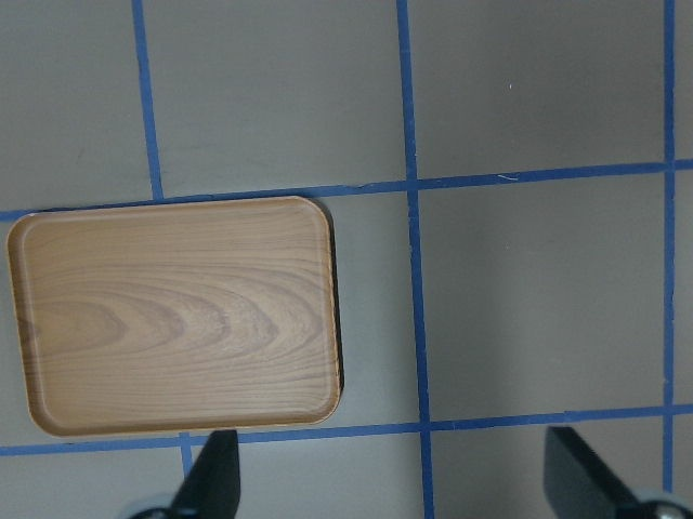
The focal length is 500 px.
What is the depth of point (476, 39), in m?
0.463
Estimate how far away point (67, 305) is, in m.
0.494
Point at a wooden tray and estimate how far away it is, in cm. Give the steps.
Position in the image: (181, 316)
Edge pixels: (19, 327), (334, 307)
Size in the image = sqrt((334 - 19)^2 + (327 - 307)^2) = 316 px
Actual size ≈ 31.2 cm
Distance = focal length * actual size / size in the image = 500 * 31.2 / 316 = 49.4 cm
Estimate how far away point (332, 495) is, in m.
0.515
